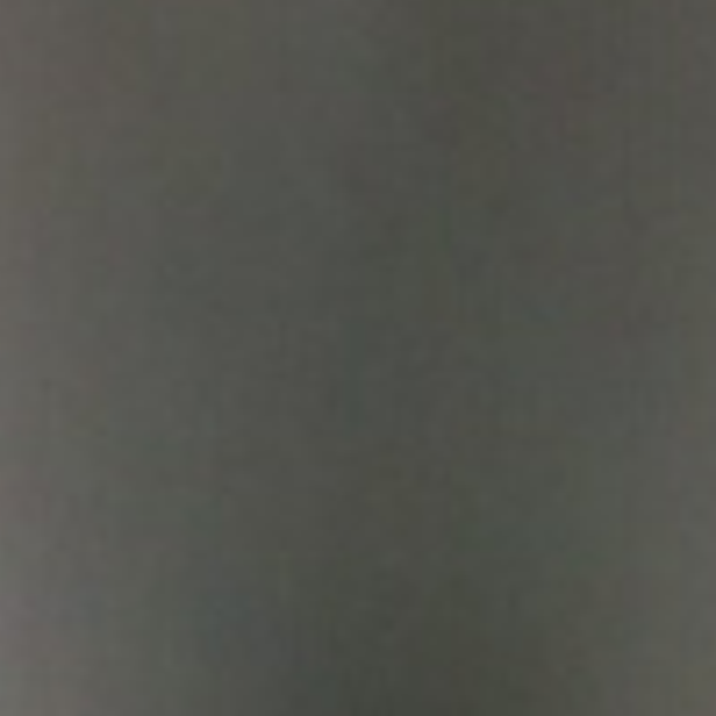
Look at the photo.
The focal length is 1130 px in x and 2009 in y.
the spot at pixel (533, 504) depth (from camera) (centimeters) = 15
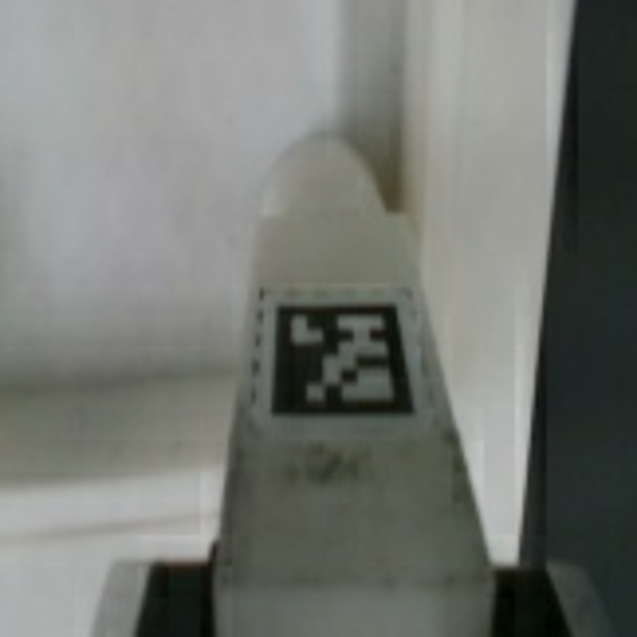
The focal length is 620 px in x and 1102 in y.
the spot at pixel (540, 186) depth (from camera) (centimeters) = 13
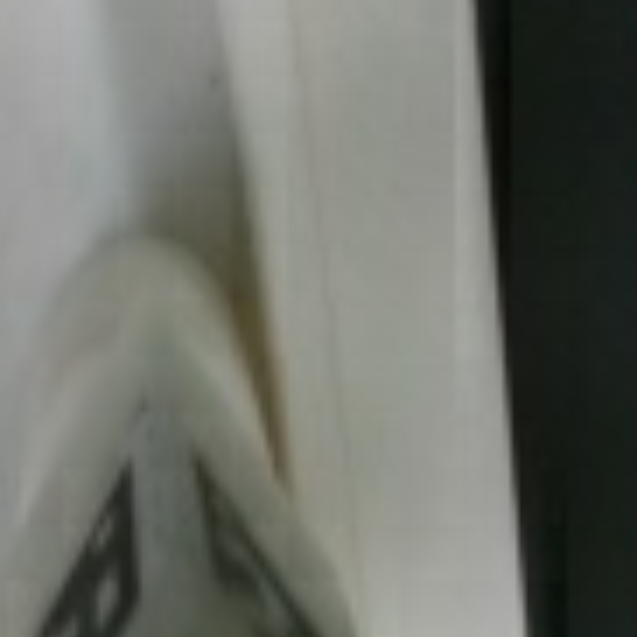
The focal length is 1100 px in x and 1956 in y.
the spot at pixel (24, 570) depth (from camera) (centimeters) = 12
